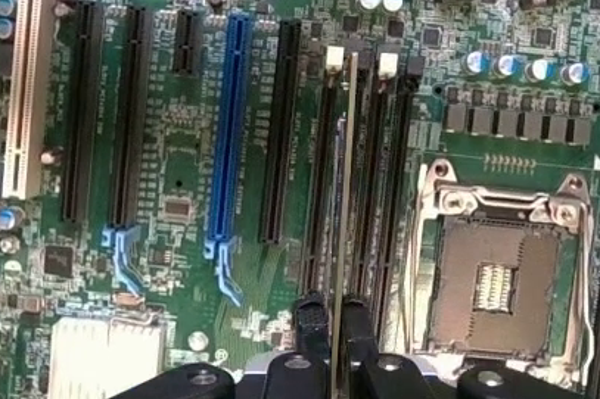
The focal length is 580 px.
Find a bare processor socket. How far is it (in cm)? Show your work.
Location: (500, 274)
Endpoints: (406, 261), (589, 279)
Apparent size = √((589 − 406)² + (279 − 261)²) = 184 px
True size ≈ 7.7 cm
Depth = focal length × true size ÷ apparent size = 580 × 7.7 ÷ 184 = 24.3 cm
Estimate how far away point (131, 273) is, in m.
0.242
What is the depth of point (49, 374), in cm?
24.4
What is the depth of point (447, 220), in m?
0.238
